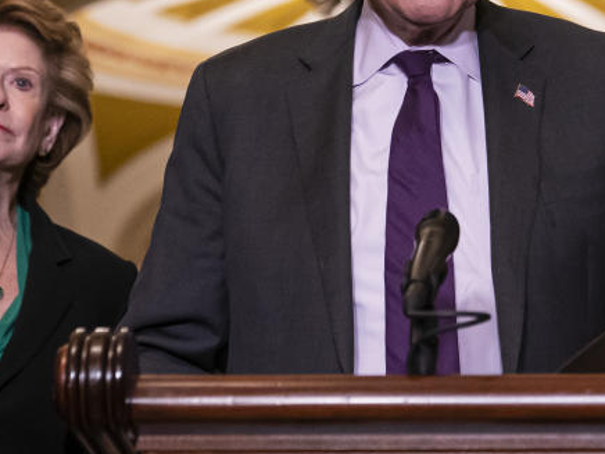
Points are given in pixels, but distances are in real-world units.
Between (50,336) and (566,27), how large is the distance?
1093mm

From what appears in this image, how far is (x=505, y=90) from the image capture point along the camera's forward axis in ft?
6.35

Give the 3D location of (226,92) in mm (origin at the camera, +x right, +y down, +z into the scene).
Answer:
(-87, -155, 1997)

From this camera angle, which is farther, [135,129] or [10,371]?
[135,129]

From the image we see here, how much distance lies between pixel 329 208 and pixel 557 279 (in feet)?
0.83

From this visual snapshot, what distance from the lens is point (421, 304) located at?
1.44m

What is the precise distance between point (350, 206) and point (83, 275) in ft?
3.65

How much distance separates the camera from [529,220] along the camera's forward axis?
181cm

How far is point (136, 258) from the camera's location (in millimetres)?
17155

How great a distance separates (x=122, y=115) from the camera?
16165mm

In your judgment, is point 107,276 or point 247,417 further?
point 107,276

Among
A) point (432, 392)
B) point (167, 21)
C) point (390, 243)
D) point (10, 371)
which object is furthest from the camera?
point (167, 21)

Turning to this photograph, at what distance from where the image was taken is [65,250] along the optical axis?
2.89 metres

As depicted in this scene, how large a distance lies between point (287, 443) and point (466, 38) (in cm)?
78

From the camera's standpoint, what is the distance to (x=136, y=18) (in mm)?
15269

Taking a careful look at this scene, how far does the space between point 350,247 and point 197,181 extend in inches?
9.4

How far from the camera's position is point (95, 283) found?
288 centimetres

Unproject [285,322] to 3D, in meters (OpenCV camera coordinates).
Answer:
(-0.02, 0.10, 1.82)

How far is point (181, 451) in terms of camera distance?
1394 mm

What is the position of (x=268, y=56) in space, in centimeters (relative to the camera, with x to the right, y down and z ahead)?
(-4, -20, 203)

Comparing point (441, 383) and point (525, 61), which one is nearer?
point (441, 383)

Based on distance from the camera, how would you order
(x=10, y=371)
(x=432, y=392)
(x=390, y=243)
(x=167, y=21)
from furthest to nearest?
1. (x=167, y=21)
2. (x=10, y=371)
3. (x=390, y=243)
4. (x=432, y=392)

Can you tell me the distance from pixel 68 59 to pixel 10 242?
12.8 inches
